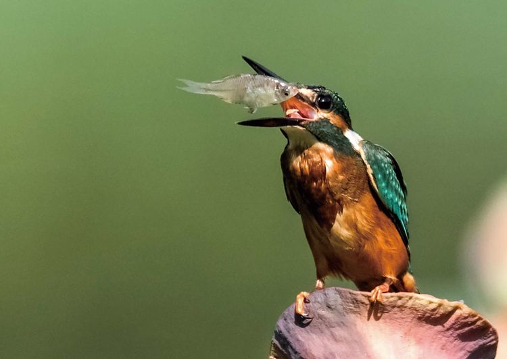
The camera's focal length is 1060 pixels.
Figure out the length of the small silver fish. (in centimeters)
around 5.3 cm
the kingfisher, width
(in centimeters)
around 5.5 cm
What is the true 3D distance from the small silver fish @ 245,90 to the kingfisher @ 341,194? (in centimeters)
around 8.7 cm
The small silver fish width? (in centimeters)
around 1.7 cm
